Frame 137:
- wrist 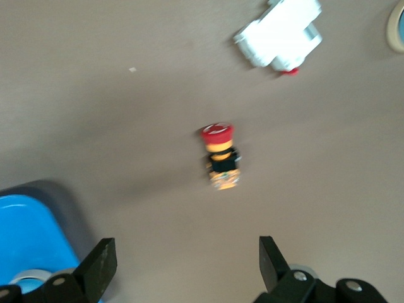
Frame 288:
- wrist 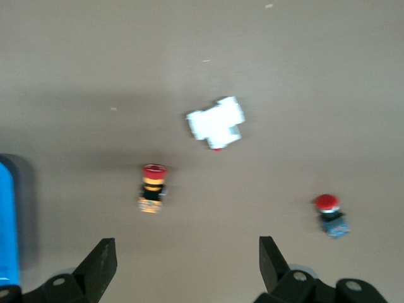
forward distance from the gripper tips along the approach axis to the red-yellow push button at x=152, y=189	24 cm
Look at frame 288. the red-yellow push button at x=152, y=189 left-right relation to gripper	left
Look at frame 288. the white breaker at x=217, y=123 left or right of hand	right
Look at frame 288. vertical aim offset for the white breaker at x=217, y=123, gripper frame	up: 8 cm
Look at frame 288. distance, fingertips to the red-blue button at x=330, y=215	37 cm
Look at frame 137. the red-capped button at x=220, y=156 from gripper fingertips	14 cm
